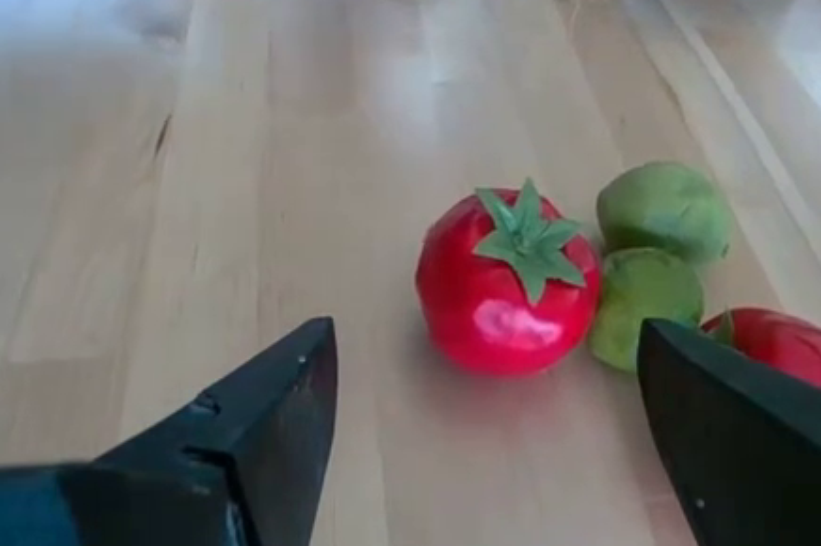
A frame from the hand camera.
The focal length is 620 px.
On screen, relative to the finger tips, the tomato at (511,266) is higher.
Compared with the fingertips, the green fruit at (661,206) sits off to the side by 3.5 inches to the right.
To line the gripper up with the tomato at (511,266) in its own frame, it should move 0.6 inches to the right and 0.8 inches down.
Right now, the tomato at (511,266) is 3.9 inches from the gripper tips.
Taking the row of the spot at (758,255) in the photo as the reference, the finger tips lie below it.
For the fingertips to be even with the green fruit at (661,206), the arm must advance 6.3 inches.
